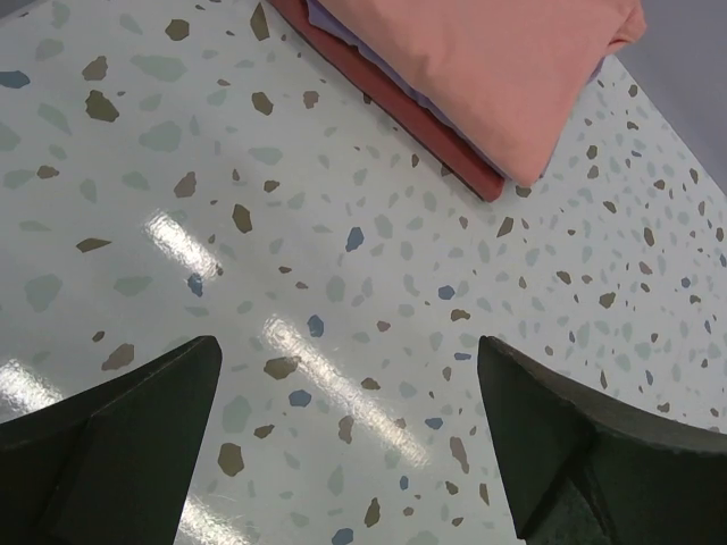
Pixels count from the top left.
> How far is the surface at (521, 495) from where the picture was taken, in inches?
Close to 4.3 inches.
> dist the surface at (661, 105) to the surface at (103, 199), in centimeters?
That's roughly 59.6 centimeters.
